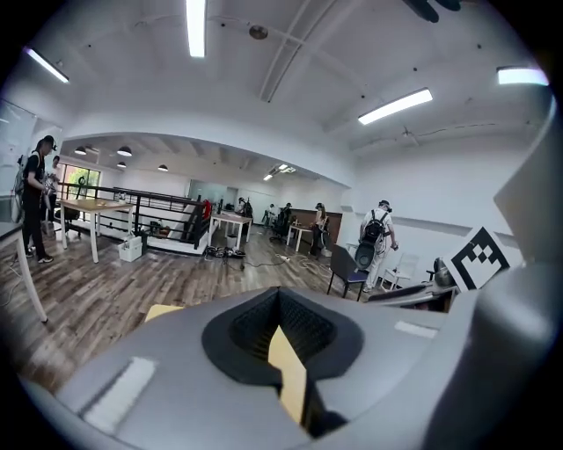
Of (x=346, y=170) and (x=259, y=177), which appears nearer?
(x=346, y=170)

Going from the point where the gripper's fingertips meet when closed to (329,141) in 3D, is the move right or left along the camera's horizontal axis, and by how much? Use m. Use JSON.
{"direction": "right", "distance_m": 1.337}

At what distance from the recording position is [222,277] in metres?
1.82

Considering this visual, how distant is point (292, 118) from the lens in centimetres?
265.7

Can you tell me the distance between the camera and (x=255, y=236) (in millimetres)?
5163

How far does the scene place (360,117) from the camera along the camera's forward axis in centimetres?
169.3

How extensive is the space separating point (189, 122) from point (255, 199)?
4.02 meters

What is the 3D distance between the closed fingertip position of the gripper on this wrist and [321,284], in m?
2.48

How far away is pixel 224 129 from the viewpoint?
2.20 m

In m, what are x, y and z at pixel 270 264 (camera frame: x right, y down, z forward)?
(-0.183, 0.876, 2.756)

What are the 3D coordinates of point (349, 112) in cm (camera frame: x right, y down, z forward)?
(157.7, -247.1, 225.2)

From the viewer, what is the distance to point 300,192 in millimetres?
5877

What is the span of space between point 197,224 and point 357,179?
427.9cm

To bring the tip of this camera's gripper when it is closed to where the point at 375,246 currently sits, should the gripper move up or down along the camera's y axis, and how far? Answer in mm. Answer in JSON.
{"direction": "down", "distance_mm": 384}

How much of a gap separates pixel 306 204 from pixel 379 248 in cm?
398.3

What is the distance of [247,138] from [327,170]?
206.1cm

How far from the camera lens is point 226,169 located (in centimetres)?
518.1

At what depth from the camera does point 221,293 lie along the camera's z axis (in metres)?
1.44

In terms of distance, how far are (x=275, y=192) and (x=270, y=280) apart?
4.58 meters

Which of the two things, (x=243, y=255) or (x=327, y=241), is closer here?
(x=243, y=255)

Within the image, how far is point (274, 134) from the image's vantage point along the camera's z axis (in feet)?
8.45

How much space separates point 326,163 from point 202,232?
359.7cm

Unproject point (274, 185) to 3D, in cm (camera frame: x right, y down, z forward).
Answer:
(-23.0, -169.8, 589.1)

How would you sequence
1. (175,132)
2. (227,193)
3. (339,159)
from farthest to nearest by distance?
(227,193), (339,159), (175,132)

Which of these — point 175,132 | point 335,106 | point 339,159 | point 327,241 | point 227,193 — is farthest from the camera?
point 227,193

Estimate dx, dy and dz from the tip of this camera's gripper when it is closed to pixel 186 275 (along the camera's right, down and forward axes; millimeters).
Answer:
(-1309, 689, 1478)

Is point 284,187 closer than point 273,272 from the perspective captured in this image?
No
